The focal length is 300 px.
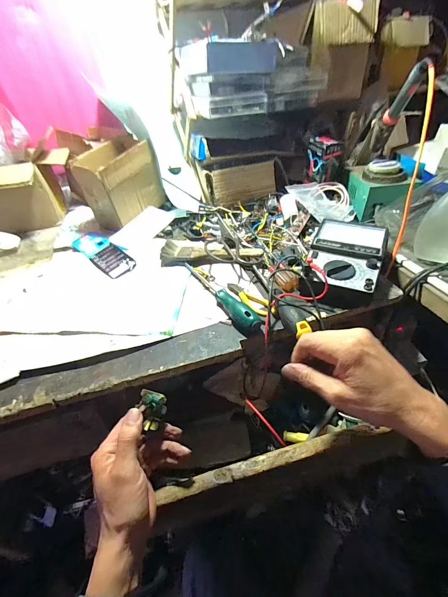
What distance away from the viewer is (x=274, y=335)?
435 millimetres

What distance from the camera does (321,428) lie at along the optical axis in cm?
45.6

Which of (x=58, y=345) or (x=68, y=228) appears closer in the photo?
(x=58, y=345)

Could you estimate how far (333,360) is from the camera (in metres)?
0.296

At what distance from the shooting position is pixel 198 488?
359mm

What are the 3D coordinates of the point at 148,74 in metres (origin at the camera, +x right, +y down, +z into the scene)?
(-0.192, -0.567, 0.758)

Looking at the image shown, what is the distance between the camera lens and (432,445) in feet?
0.867

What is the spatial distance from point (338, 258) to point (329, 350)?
225 mm

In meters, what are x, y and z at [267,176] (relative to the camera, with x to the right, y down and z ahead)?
(0.094, -0.267, 0.652)

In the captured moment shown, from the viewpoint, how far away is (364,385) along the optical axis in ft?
0.914

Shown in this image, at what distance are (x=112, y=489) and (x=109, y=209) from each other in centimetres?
51.2

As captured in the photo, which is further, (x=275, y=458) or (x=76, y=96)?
(x=76, y=96)

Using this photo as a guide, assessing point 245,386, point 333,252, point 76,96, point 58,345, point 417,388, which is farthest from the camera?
point 76,96

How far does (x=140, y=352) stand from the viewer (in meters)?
0.420

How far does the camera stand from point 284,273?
19.24 inches

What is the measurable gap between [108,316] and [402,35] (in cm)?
83.5

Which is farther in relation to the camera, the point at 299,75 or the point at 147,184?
the point at 147,184

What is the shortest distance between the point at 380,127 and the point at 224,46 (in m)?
0.305

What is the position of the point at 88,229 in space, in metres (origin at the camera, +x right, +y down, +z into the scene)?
(-0.314, -0.159, 0.690)

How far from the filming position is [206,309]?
471 mm

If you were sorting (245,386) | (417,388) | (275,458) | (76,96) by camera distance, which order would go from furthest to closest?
(76,96)
(245,386)
(275,458)
(417,388)

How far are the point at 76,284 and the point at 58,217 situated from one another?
0.265 m

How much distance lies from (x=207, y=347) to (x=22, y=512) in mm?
810
